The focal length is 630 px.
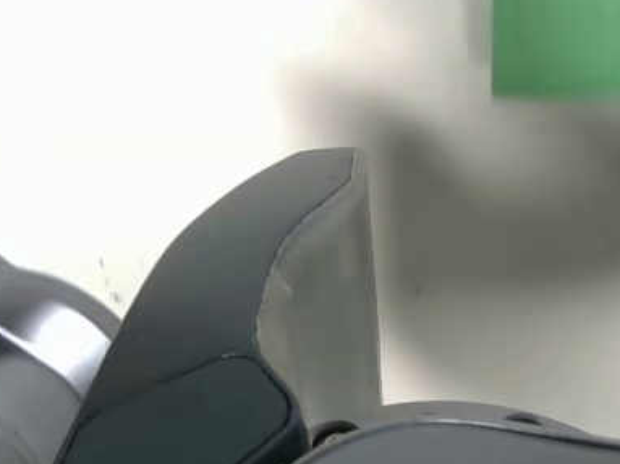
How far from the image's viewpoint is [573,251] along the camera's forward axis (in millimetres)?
207

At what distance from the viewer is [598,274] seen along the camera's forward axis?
0.209 m

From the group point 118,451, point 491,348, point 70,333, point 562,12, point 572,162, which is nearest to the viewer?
point 118,451

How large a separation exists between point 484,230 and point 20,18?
176mm

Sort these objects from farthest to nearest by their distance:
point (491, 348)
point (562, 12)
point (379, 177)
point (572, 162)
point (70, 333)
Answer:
point (70, 333) → point (491, 348) → point (379, 177) → point (572, 162) → point (562, 12)

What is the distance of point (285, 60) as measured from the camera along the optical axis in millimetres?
203

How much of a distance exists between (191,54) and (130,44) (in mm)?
22

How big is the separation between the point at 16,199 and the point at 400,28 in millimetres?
173

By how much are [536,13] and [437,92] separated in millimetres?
37

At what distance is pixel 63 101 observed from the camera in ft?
0.770

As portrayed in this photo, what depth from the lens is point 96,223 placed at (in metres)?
0.260

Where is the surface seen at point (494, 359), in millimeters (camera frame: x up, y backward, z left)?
(-49, -239, -71)

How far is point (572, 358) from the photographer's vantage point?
229 millimetres

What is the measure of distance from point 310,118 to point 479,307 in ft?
0.303

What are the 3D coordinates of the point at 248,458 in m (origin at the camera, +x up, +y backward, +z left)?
(-0.023, -0.064, 0.006)

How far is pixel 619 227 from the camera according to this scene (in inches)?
7.80

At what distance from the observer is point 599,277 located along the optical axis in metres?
0.209

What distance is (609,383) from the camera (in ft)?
0.754

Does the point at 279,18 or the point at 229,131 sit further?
the point at 229,131

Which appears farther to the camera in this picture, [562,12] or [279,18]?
[279,18]

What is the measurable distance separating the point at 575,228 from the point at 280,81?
0.109 m

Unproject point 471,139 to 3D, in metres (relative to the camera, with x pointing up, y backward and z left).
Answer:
(0.030, -0.198, -0.052)
